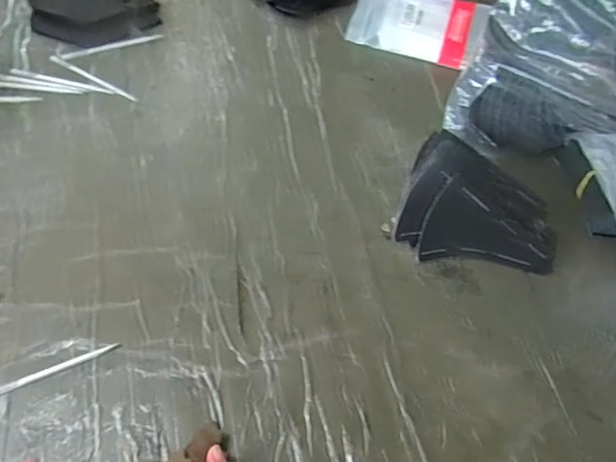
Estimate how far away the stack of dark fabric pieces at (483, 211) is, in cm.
48.1
